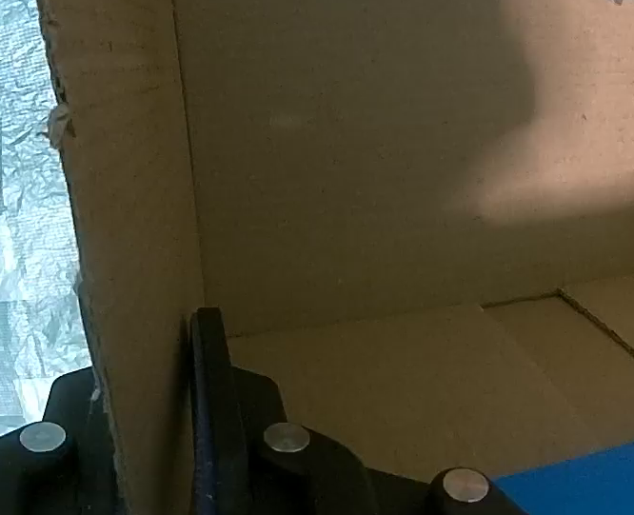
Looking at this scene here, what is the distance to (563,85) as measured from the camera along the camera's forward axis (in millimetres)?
181

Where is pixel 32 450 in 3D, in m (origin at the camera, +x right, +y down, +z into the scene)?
(-0.039, 0.029, 0.074)

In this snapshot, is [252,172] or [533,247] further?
[533,247]

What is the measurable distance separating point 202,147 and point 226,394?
0.094 m

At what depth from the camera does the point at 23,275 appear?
0.584 ft

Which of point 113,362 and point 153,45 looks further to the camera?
point 153,45

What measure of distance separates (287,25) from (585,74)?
106 millimetres

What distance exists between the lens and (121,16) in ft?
0.280

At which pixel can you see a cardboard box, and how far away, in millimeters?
[98, 65], 69 millimeters

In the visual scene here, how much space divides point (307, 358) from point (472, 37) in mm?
110

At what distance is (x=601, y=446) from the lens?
0.380ft

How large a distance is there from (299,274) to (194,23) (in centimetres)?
8.4

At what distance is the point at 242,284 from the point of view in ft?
0.605

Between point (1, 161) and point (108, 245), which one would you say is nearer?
point (108, 245)

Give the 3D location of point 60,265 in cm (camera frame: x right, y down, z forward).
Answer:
(-8.3, 0.4, 17.9)

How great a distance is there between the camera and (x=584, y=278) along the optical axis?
0.206 m

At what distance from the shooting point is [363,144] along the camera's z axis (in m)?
0.177

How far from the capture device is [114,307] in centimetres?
7.2
